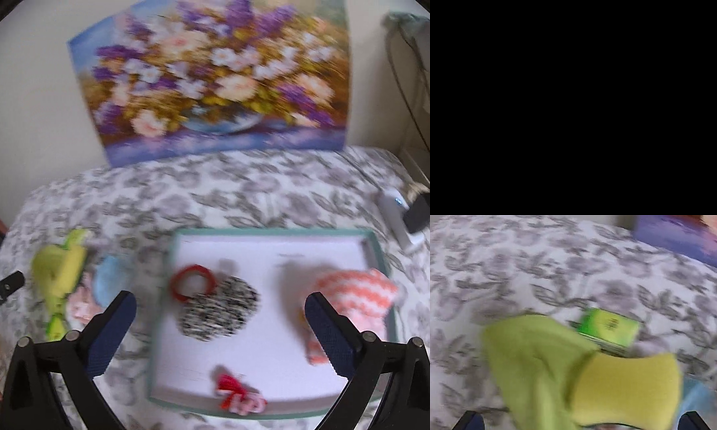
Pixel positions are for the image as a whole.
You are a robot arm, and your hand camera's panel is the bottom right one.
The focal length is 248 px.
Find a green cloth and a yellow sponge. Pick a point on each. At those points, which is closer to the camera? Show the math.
Green cloth: pixel (532, 374), depth ≈ 26.5 cm
Yellow sponge: pixel (627, 395), depth ≈ 21.1 cm
Compare the depths: 21.1 < 26.5
Closer: yellow sponge
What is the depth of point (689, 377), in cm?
28.1
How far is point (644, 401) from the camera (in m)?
0.20
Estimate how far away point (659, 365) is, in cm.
21.2
